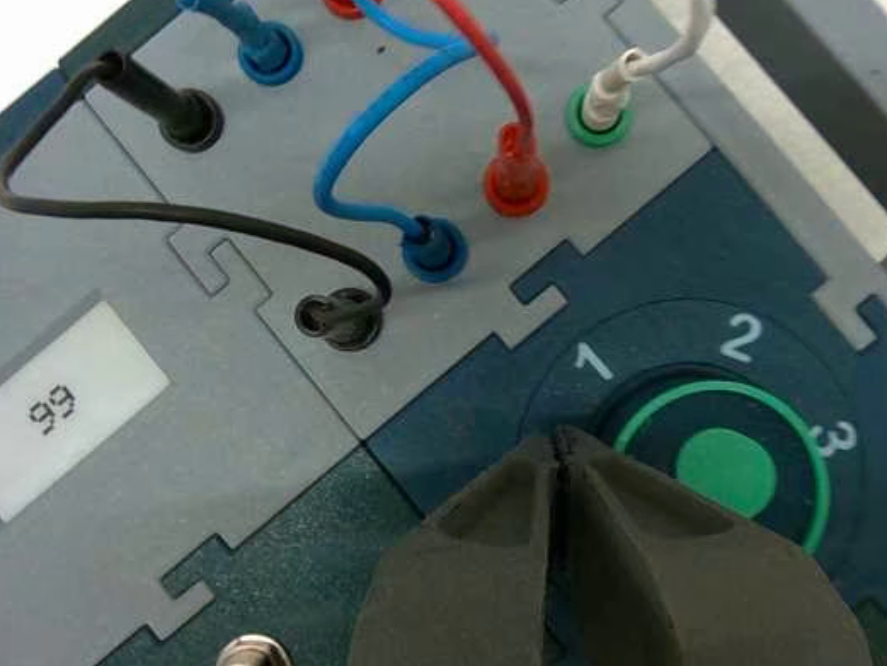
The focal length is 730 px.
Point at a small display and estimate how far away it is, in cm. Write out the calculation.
Location: (92, 378)
Opposite edges: (18, 368), (89, 452)
Span in pixels = √((89 - 18)² + (452 - 368)²) = 110 px
Real span ≈ 2.3 cm
Depth = focal length × real span / span in pixels = 730 × 2.3 / 110 = 15.3 cm
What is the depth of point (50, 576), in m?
0.146
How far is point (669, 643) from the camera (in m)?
0.062
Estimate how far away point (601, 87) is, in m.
0.125
